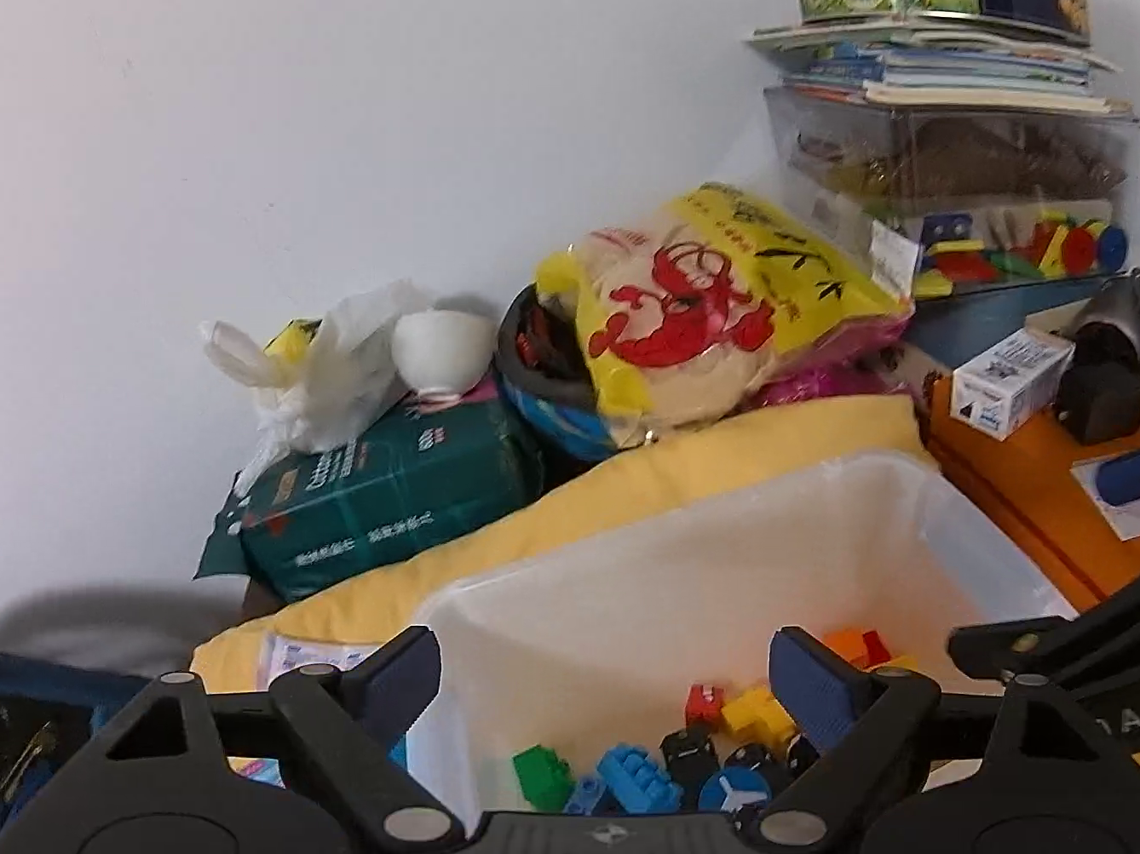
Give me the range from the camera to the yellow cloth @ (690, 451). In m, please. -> Depth: 0.457m.
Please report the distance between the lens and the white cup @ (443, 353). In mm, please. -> 520mm from the camera.
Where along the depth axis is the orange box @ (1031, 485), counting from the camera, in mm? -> The camera is 348mm from the orange box @ (1031, 485).
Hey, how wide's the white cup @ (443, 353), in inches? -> Approximately 3.4in.
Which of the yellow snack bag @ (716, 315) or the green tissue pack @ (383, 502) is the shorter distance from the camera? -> The yellow snack bag is nearer the lens.
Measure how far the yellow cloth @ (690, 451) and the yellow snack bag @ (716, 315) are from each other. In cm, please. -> Estimated: 10.0cm.
